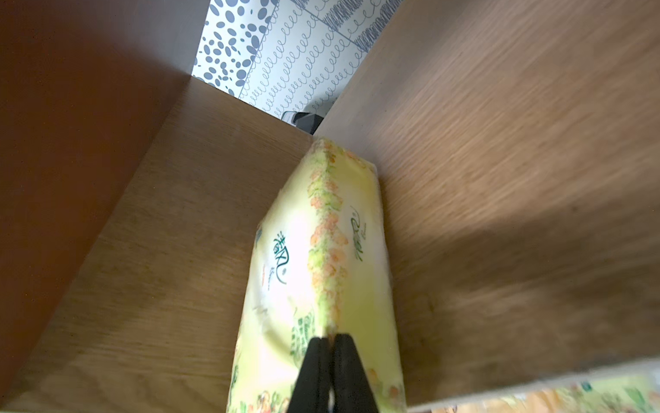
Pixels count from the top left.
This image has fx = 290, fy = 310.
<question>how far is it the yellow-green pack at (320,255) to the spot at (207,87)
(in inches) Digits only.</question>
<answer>10.0</answer>
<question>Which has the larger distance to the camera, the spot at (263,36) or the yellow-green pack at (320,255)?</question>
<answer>spot at (263,36)</answer>
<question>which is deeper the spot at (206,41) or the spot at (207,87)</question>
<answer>spot at (206,41)</answer>
